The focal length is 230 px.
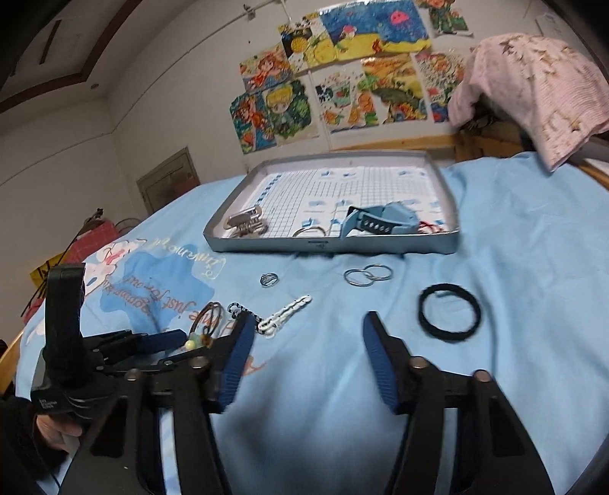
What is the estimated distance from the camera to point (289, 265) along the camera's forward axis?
0.27 meters

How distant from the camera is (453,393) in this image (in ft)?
0.20

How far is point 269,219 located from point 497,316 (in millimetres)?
325

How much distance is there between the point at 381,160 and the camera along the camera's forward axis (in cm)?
40.6

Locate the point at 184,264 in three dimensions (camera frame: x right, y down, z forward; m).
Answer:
(-0.181, 0.012, 0.315)

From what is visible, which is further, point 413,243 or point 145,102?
point 145,102

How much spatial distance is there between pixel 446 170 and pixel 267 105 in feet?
3.58

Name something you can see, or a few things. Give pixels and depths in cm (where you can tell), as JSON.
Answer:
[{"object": "pink cloth", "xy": [533, 88]}, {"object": "blue watch", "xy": [381, 221], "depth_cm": 23.0}, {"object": "black hair band", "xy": [449, 312]}]

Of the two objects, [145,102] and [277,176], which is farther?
[145,102]

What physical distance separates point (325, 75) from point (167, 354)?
125.6 centimetres

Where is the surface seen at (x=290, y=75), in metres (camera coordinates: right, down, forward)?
(-0.081, -0.952, 0.957)

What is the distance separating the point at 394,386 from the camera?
0.07m

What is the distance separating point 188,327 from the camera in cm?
22.2

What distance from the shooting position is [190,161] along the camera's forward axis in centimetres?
146.2

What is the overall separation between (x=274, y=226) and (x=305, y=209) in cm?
5.4

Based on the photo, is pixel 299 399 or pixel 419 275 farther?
pixel 419 275

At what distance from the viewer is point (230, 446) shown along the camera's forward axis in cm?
9.4

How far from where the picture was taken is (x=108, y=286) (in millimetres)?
255
